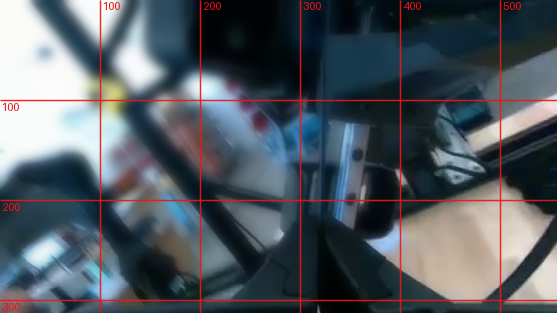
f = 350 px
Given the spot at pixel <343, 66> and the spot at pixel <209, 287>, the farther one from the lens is the spot at pixel <209, 287>.
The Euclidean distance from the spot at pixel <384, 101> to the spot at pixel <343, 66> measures 2.4 centimeters.
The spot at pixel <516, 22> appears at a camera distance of 8.6 centimeters.
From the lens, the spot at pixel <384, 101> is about 13.8 centimeters away.
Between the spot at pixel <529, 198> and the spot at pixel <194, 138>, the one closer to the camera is the spot at pixel <529, 198>.
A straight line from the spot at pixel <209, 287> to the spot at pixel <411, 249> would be 45.9 centimeters long.
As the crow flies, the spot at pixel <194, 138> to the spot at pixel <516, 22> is 391.4 centimeters.
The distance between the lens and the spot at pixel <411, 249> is 49.0 centimeters.
